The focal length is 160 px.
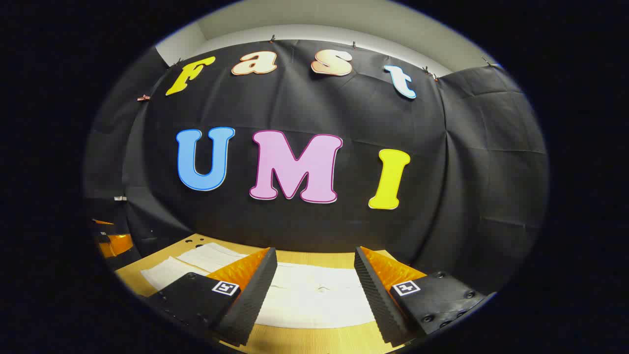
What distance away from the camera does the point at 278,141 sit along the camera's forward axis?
548mm

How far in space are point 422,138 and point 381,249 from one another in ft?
2.248

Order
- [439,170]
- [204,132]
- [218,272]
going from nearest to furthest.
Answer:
[218,272], [204,132], [439,170]

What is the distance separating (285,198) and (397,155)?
1.711 ft

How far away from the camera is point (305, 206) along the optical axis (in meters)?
0.614

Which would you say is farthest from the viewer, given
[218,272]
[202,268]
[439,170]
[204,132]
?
[439,170]

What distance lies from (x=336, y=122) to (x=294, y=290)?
0.700 meters

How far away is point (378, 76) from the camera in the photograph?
0.552 meters

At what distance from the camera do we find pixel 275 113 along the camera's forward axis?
53.2 cm

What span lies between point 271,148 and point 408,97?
72.4cm

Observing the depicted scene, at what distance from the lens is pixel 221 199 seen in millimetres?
576

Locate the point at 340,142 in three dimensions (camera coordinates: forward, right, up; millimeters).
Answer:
(577, 94, 165)

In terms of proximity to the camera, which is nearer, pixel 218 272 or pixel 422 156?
pixel 218 272

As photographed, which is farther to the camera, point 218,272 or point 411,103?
point 411,103

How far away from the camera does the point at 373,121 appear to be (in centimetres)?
58.2

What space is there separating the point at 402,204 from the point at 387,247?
0.285 meters

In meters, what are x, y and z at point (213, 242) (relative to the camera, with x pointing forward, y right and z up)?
(0.599, -0.502, -0.344)

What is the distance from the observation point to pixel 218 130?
50.8 cm

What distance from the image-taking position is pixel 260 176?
56.3 centimetres

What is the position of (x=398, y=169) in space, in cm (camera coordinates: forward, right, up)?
(62.8, 36.6, 5.8)

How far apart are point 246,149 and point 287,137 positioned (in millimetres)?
164

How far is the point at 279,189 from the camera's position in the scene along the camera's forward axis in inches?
23.00
